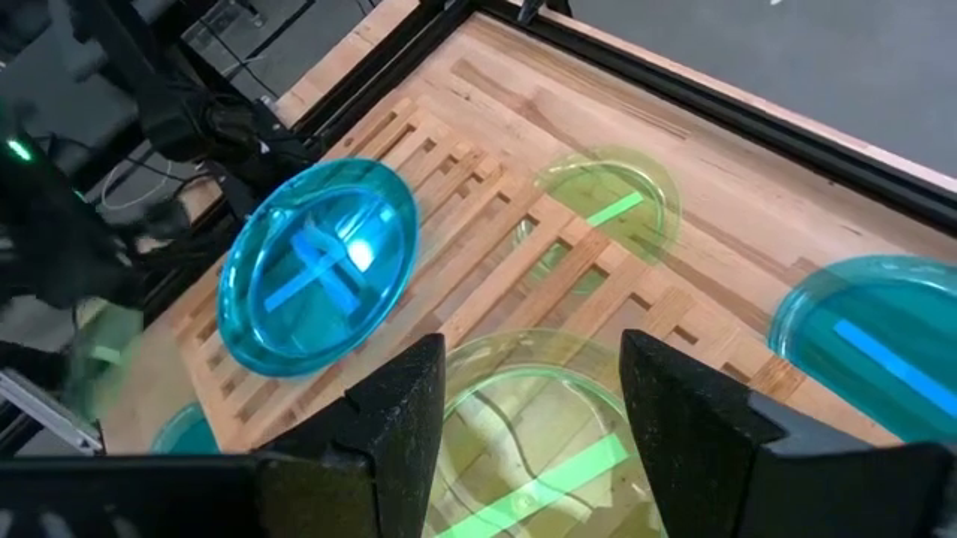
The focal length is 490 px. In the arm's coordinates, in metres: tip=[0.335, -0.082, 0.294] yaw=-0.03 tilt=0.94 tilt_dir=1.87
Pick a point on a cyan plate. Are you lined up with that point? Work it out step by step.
Cyan plate: pixel (875, 322)
Where the gripper would land if lowered straight down: (667, 481)
Error right in the image: about 0.161 m
Error up in the image: about 0.100 m
Image right, in the arm's axes = (cos(yaw), sin(yaw)) = (cos(-0.03), sin(-0.03)) = (1.000, -0.030)
Image up, in the arm's axes = (-sin(yaw), cos(yaw)) = (0.030, 1.000)
Move = error right * image right + error up * image up = 0.161 * (1.000, -0.030) + 0.100 * (0.030, 1.000) = (0.164, 0.095) m
Goal = tip + move = (0.335, -0.082) + (0.164, 0.095) = (0.499, 0.013) m
Distance to move = sqrt(0.164^2 + 0.095^2) = 0.190 m
Lined up (within 0.02 m)? 0.190 >= 0.02, so no
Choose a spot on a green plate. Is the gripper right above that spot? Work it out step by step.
Green plate: pixel (601, 195)
Where the gripper would land if lowered straight down: (667, 481)
Error right in the image: about -0.017 m
Error up in the image: about 0.258 m
Image right, in the arm's axes = (cos(yaw), sin(yaw)) = (cos(-0.03), sin(-0.03)) = (1.000, -0.030)
Image up, in the arm's axes = (-sin(yaw), cos(yaw)) = (0.030, 1.000)
Move = error right * image right + error up * image up = -0.017 * (1.000, -0.030) + 0.258 * (0.030, 1.000) = (-0.009, 0.259) m
Goal = tip + move = (0.335, -0.082) + (-0.009, 0.259) = (0.326, 0.177) m
Distance to move = sqrt((-0.009)^2 + 0.259^2) = 0.259 m
Lined up (within 0.02 m)? 0.259 >= 0.02, so no
